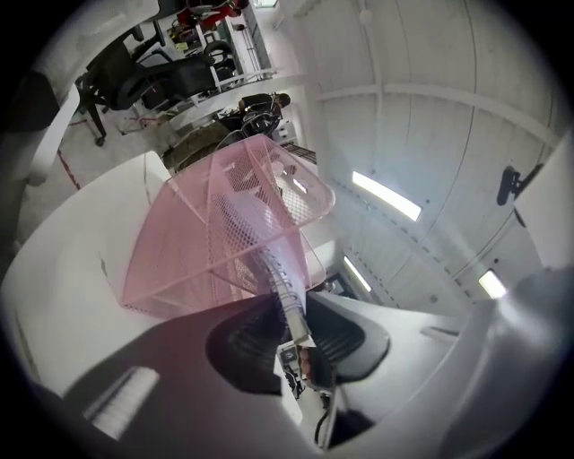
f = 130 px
[request] Which is the closer of the two, point column 371, row 239 or point column 395, row 120?
[reply] point column 395, row 120
[request] Which is the closer of the two, point column 319, row 238 or point column 346, row 140?
[reply] point column 346, row 140
[request] Which is the closer of the two, point column 318, row 173 or point column 339, row 256?
[reply] point column 318, row 173
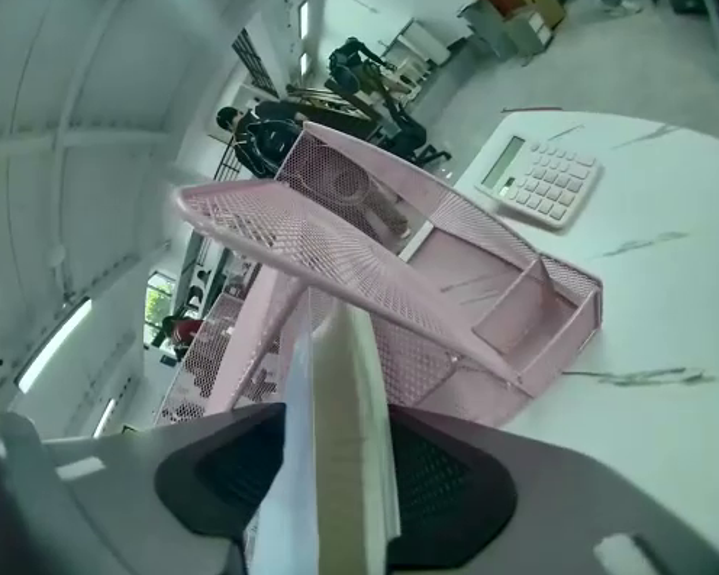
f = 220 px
[request] Which is the closer of the two, point column 228, row 138 or point column 421, row 165?
[reply] point column 421, row 165
[request] Which is the closer of the two, point column 142, row 310 or point column 144, row 223?
[reply] point column 144, row 223
